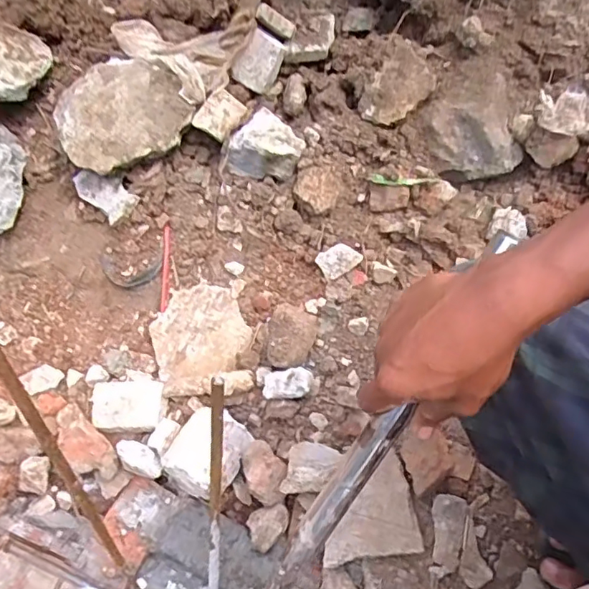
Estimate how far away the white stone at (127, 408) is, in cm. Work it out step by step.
Edges: (91, 405), (162, 405)
Actual span: about 10.6 cm
Apparent span = 162 - 91 = 71 px
Focal length: about 540 px
Depth = focal length * actual span / apparent span = 540 * 10.6 / 71 = 80.6 cm
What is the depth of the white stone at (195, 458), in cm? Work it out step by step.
Edges: (227, 410), (176, 487)
Actual span: about 12.7 cm
Apparent span = sqrt((227 - 176)^2 + (487 - 410)^2) = 92 px
Depth = focal length * actual span / apparent span = 540 * 12.7 / 92 = 74.5 cm
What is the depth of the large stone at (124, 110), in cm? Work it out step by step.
Edges: (64, 151), (193, 106)
Actual span: about 21.3 cm
Apparent span = sqrt((193 - 64)^2 + (151 - 106)^2) = 137 px
Depth = focal length * actual span / apparent span = 540 * 21.3 / 137 = 84.0 cm
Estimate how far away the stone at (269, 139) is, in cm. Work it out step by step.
Edges: (279, 118), (231, 173)
Actual span: about 11.8 cm
Apparent span = sqrt((279 - 231)^2 + (173 - 118)^2) = 73 px
Depth = focal length * actual span / apparent span = 540 * 11.8 / 73 = 87.3 cm
